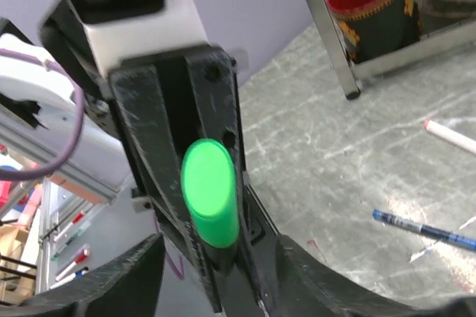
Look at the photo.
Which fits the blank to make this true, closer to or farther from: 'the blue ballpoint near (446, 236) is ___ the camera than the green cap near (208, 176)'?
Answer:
farther from
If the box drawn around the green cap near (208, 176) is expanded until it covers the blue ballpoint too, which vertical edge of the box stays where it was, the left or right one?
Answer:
left
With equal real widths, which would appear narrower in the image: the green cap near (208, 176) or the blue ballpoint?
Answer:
the blue ballpoint
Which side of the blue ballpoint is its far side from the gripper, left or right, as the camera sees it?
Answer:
right
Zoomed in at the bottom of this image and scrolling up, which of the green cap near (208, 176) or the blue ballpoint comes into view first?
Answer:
the blue ballpoint
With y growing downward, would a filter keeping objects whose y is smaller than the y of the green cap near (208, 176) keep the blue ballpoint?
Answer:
no
